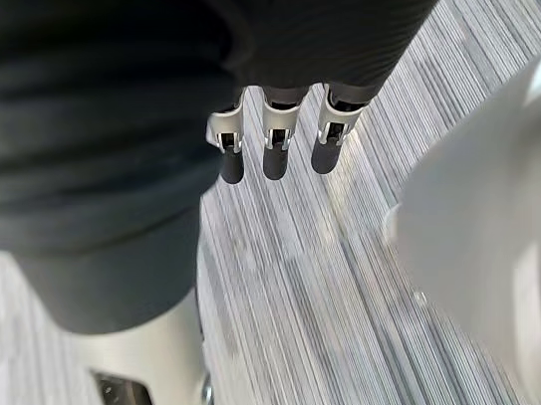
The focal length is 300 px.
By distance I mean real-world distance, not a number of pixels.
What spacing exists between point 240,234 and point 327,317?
0.825ft

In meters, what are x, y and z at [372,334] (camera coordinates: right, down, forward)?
(0.185, 0.242, 0.562)

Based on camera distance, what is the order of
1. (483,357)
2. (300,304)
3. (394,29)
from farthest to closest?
(300,304), (483,357), (394,29)

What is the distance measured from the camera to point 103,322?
0.064m

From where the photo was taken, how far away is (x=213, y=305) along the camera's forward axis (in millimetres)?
702

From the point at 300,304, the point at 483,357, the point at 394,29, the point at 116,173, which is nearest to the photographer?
the point at 116,173

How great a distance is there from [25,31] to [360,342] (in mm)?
635

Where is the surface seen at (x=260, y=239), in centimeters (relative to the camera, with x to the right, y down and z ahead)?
(-2.2, 8.2, 66.5)

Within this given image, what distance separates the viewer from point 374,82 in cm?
10.4

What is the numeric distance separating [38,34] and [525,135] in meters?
0.220

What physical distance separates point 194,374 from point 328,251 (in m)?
0.539

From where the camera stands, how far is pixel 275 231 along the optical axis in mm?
652

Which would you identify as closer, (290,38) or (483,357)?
(290,38)

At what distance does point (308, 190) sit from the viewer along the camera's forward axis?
62.8 centimetres

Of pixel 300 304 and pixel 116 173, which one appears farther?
pixel 300 304

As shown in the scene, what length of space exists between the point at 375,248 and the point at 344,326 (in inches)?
6.36

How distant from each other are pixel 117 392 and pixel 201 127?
68 millimetres

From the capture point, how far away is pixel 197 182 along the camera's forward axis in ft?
0.207

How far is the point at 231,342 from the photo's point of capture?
2.218 ft

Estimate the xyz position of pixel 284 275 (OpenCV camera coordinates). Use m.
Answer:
(0.029, 0.153, 0.637)

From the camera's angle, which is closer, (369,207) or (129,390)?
(129,390)

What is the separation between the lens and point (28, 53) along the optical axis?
0.112ft

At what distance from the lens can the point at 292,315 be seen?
624mm
